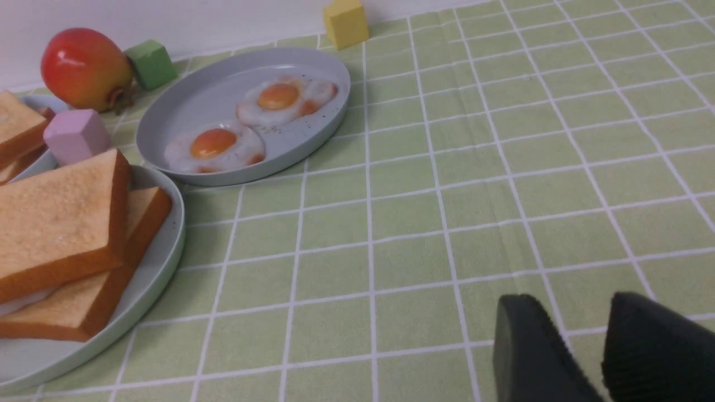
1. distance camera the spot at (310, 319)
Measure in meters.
About 0.288 m from the camera.
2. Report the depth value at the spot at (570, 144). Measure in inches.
Around 13.7 in.
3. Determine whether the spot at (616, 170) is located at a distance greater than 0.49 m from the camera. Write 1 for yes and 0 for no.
0
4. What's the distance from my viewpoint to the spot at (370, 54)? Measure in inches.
I'd say 19.5 in.
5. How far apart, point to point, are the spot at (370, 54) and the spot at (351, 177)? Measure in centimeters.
My estimate is 18.1 cm.
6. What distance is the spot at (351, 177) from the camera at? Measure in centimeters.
36.9 cm or so.
